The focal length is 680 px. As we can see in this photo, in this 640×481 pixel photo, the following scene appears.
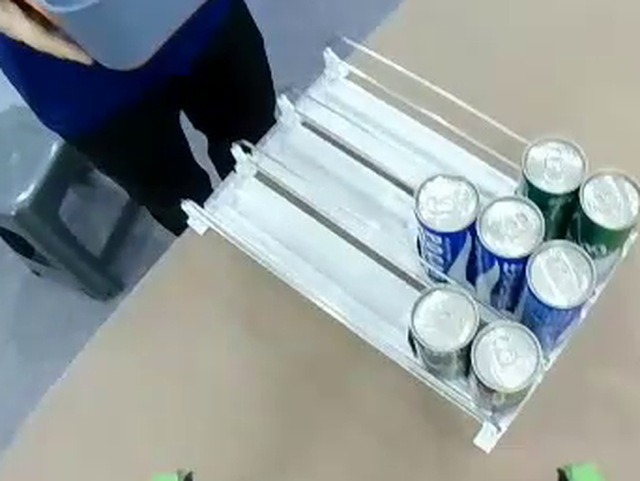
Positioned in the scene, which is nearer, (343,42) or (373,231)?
(373,231)

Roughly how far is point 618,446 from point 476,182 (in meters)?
0.290

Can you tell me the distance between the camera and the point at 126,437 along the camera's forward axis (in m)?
0.631

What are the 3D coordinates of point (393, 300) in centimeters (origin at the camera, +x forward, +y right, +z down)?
(62.8, 6.9, 5.6)

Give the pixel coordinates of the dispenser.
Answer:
(311, 191)

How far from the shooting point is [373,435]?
1.931 ft

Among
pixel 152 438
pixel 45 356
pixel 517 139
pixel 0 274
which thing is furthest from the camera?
pixel 0 274

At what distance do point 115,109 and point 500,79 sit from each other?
0.488 m

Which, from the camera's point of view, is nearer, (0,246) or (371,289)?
(371,289)

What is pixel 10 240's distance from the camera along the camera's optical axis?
158.5 cm

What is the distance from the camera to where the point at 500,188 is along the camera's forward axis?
0.649 metres

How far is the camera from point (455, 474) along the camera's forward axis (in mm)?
561

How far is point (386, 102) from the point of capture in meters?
0.721

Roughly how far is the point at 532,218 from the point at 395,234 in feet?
0.610

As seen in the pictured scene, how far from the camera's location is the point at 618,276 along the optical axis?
600mm

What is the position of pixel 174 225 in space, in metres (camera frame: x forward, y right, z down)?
(1.207, -0.264, -0.028)

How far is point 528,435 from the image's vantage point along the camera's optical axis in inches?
22.08

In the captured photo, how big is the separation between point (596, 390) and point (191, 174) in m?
0.750
